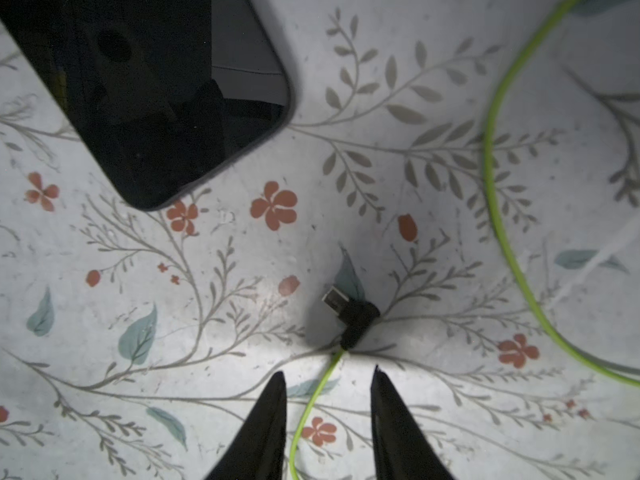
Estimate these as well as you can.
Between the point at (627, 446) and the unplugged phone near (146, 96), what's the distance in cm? 21.4cm.
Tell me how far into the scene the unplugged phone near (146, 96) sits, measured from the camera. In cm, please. 8.8cm.
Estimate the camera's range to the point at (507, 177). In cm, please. 8.5cm.
